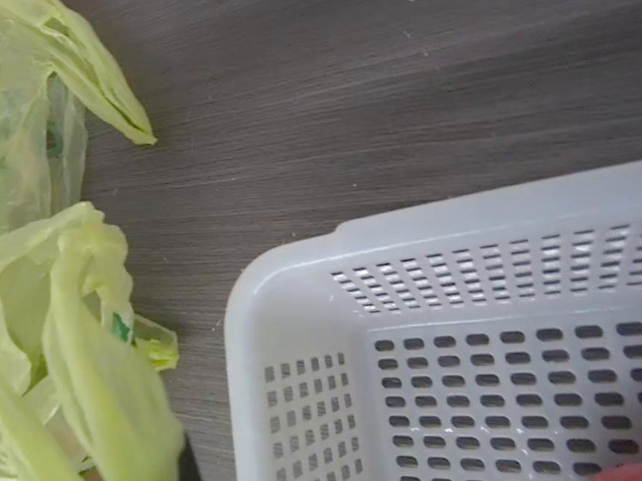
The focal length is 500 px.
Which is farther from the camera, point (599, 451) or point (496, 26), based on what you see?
point (496, 26)

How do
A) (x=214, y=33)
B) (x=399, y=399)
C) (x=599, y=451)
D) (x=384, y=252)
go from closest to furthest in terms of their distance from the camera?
(x=384, y=252) → (x=599, y=451) → (x=399, y=399) → (x=214, y=33)

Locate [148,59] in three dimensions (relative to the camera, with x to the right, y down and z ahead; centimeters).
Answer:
(-14.8, -14.7, 40.1)

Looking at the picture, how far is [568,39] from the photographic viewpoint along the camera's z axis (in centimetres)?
31.4

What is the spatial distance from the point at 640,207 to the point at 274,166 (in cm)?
20.8

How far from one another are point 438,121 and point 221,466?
0.252 meters

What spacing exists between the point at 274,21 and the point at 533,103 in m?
0.175

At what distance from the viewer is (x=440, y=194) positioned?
32.5 cm

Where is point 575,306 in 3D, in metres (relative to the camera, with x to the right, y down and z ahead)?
(0.116, 0.027, 0.295)

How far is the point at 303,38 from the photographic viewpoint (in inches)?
14.16

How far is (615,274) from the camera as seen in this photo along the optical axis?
252 millimetres

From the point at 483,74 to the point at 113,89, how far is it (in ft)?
0.856

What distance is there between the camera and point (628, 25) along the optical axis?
30.7 centimetres

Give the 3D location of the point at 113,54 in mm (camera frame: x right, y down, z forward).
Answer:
(-187, -158, 413)

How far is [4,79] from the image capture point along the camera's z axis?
405 millimetres

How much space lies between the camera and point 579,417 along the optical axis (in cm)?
30.0

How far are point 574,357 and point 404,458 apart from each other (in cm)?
10.0

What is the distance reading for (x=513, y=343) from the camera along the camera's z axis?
30.7 cm

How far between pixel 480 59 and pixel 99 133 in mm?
300

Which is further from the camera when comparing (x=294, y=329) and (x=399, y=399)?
(x=399, y=399)

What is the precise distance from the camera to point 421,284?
27.3 centimetres

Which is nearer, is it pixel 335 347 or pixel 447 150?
pixel 335 347

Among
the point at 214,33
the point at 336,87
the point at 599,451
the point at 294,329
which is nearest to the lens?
the point at 294,329
